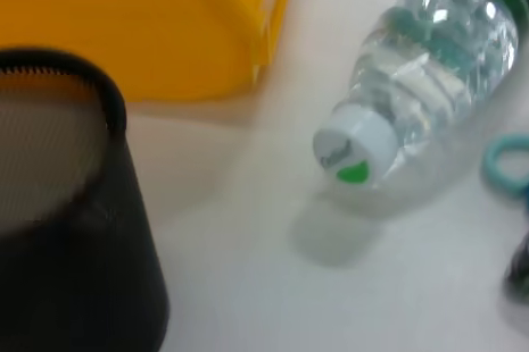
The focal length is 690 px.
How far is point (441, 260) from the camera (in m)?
0.281
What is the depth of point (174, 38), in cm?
31.5
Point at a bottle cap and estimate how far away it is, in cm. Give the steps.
Pixel: (355, 143)
Edges: (327, 120), (387, 171)
Apparent size = sqrt((387 - 327)^2 + (171 - 120)^2) = 79 px
Actual size ≈ 3.1 cm
Distance = focal length * actual size / apparent size = 690 * 3.1 / 79 = 27.1 cm
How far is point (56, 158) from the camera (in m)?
0.226
